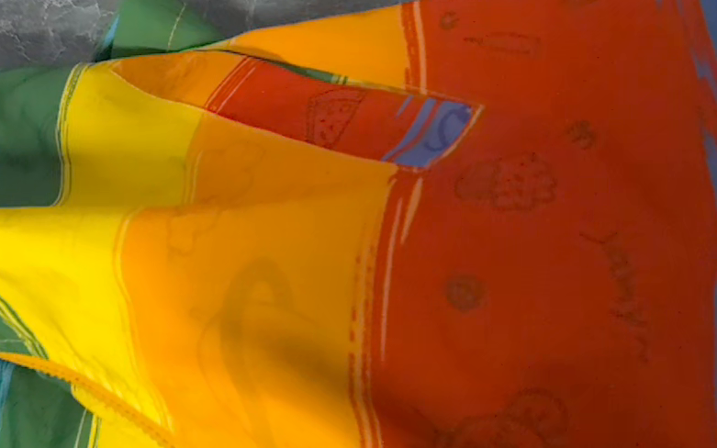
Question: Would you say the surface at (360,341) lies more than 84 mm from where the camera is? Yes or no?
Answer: Yes

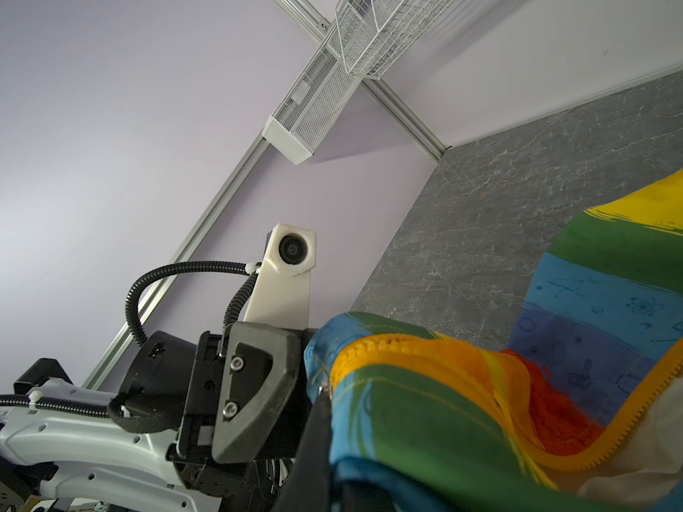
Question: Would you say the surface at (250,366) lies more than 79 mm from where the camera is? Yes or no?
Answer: Yes

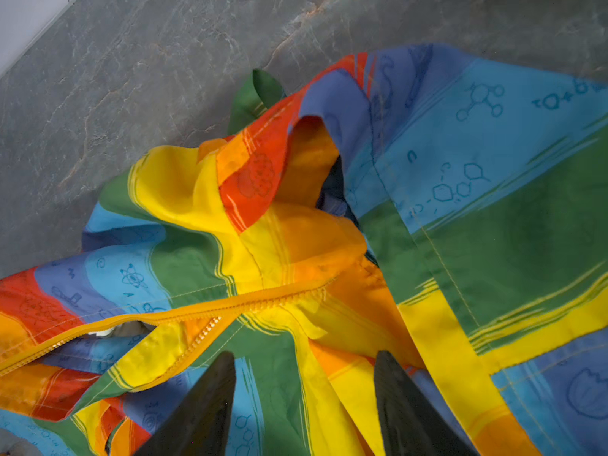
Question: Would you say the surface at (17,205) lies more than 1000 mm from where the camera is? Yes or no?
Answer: No

